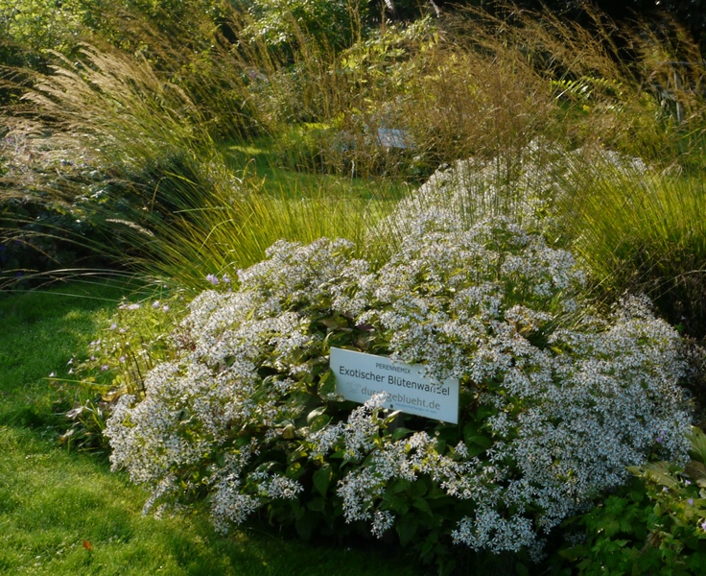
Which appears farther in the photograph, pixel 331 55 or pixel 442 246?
pixel 331 55

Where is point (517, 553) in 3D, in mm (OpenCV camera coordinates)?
(601, 970, 2861)

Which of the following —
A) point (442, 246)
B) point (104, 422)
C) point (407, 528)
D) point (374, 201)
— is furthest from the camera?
point (374, 201)

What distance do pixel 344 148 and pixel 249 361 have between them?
2147 millimetres

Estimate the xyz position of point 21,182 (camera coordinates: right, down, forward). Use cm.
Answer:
(-203, -64, 480)

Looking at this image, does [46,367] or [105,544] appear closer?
[105,544]

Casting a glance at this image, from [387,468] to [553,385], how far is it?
26.8 inches

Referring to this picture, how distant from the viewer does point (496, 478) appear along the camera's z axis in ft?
8.89

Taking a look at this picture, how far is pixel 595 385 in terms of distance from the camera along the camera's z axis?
2869mm

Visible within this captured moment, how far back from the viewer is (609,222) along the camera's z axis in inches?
171

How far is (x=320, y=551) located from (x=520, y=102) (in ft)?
8.65

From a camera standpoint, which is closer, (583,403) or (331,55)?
(583,403)

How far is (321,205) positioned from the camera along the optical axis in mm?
4504

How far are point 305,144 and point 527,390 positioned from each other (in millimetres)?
2674

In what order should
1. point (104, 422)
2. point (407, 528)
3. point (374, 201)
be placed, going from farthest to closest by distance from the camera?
point (374, 201) → point (104, 422) → point (407, 528)

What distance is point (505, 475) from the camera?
2.75 meters

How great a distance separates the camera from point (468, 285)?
3316 mm

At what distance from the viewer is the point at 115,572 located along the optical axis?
2922 millimetres

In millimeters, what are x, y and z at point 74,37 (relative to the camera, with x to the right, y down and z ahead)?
(-2099, -1882, 5895)

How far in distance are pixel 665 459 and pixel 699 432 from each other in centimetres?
28

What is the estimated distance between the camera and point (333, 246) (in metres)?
3.72

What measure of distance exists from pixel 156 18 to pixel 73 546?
773 cm

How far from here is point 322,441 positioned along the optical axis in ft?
9.04
